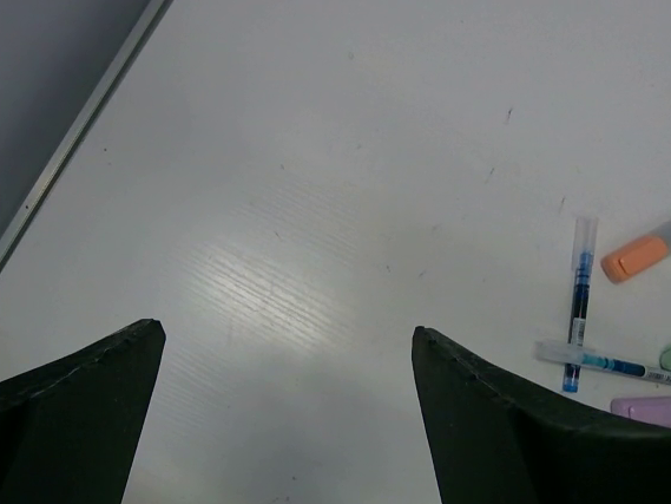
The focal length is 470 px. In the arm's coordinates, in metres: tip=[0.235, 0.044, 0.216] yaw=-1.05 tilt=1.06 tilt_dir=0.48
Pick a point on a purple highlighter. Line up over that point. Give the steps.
Purple highlighter: at (660, 411)
Spot straight below the gripper: (276, 353)
Gap right in the picture ≈ 0.292 m
Gap up in the picture ≈ -0.042 m
Picture right, in the arm's axes = (cos(yaw), sin(yaw)) = (cos(-1.05), sin(-1.05)) = (0.498, -0.867)
Picture up, in the arm's axes = (-sin(yaw), cos(yaw)) = (0.867, 0.498)
Move = gap right × picture right + gap up × picture up = 0.292 × (0.498, -0.867) + (-0.042) × (0.867, 0.498) = (0.109, -0.274) m
Target = tip + move = (0.235, 0.044) + (0.109, -0.274) = (0.344, -0.230) m
Length of the move = √(0.109² + (-0.274)²) = 0.295 m
Lined up before moving (within 0.02 m)? 0.295 ≥ 0.02, so no
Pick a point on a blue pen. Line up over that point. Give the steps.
Blue pen: at (584, 243)
Spot straight below the gripper: (276, 353)
Gap right in the picture ≈ 0.247 m
Gap up in the picture ≈ 0.089 m
Picture right, in the arm's axes = (cos(yaw), sin(yaw)) = (cos(-1.05), sin(-1.05)) = (0.498, -0.867)
Picture up, in the arm's axes = (-sin(yaw), cos(yaw)) = (0.867, 0.498)
Move = gap right × picture right + gap up × picture up = 0.247 × (0.498, -0.867) + 0.089 × (0.867, 0.498) = (0.200, -0.170) m
Target = tip + move = (0.235, 0.044) + (0.200, -0.170) = (0.435, -0.126) m
Length of the move = √(0.200² + (-0.170)²) = 0.262 m
Lined up before moving (within 0.02 m)? 0.262 ≥ 0.02, so no
